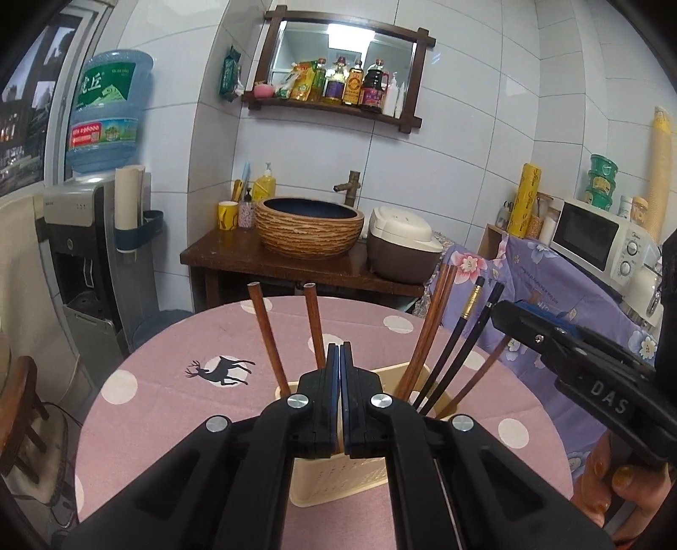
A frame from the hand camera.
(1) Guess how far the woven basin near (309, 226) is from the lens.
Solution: From the lens, the woven basin near (309, 226) is about 729 millimeters away.
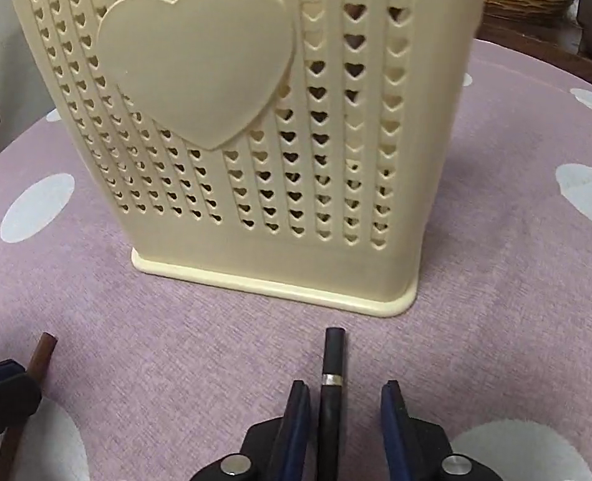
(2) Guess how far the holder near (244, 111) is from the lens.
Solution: From the lens, the holder near (244, 111) is about 95 millimeters away.
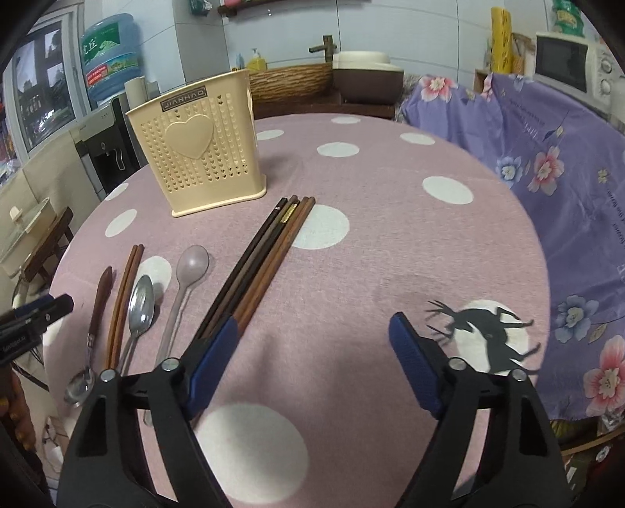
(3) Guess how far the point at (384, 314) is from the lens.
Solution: From the lens, the point at (384, 314) is about 161 millimeters away.
